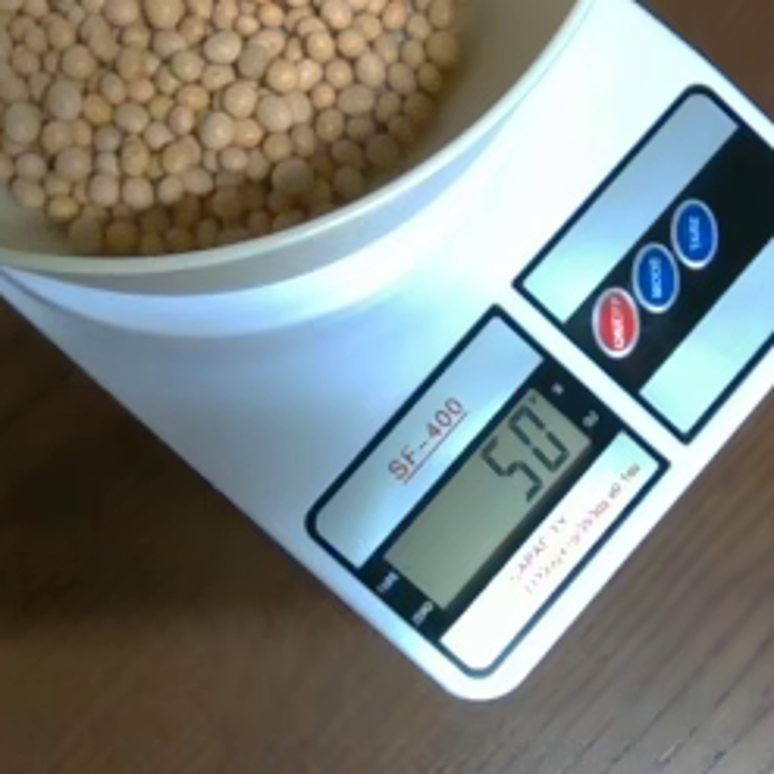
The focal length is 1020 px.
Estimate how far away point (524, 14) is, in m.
0.195
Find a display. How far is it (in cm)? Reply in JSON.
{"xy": [528, 455], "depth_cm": 23.8}
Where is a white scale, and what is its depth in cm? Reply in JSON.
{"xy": [493, 390], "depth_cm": 23.8}
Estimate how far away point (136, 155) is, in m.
0.211
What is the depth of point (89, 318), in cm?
23.6
